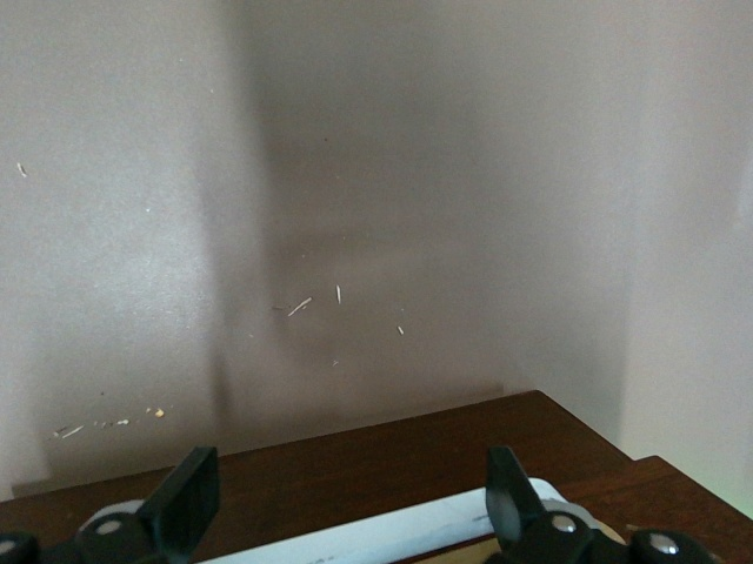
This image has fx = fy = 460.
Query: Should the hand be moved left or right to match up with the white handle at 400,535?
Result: right
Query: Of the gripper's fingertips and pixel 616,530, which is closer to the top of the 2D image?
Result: the gripper's fingertips
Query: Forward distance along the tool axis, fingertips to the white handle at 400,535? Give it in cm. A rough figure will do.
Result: 2
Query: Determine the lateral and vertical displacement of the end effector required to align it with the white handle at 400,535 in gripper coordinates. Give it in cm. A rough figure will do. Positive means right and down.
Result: 2, 4
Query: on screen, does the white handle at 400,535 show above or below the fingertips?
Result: below
